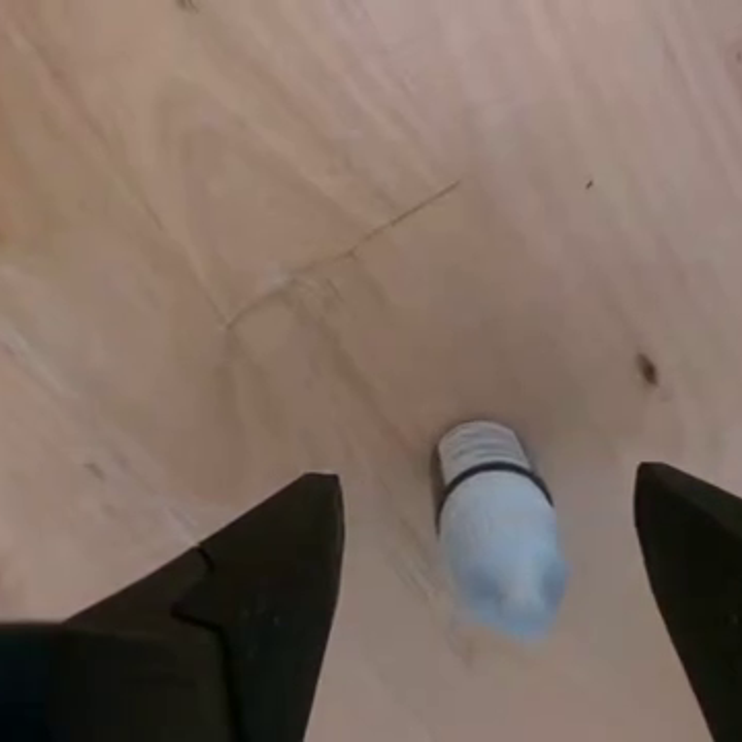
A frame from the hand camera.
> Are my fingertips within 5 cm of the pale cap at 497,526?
yes
